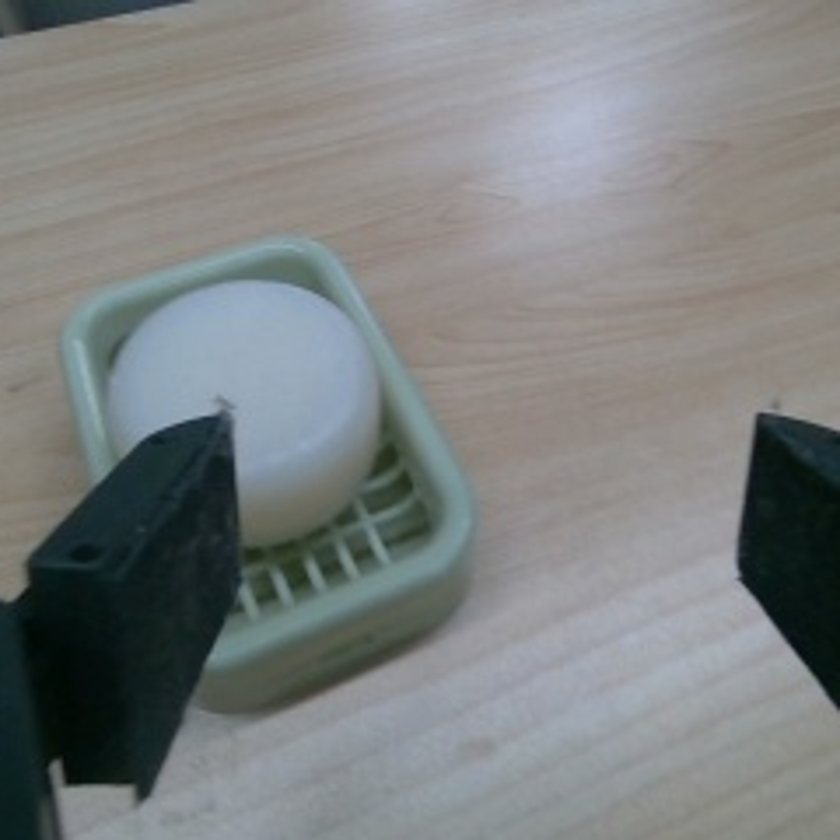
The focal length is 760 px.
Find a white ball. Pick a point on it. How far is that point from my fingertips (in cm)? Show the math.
Where the fingertips would meet: at (478, 463), depth: about 11.2 cm
White ball: at (253, 351), depth: about 18.6 cm
Forward = object depth - fingertip depth = 18.6 - 11.2 = 7.4 cm
Right of the fingertips: about -4.8 cm
Down from the fingertips: about -2.3 cm
Total distance = sqrt(forward^2 + right^2 + down^2) = sqrt(7.4^2 + (-4.8)^2 + (-2.3)^2) = 9.1 cm
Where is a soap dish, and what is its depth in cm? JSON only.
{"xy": [351, 586], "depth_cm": 17.3}
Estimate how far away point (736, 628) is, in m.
0.200
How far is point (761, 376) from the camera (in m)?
0.246
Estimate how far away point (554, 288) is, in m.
0.267
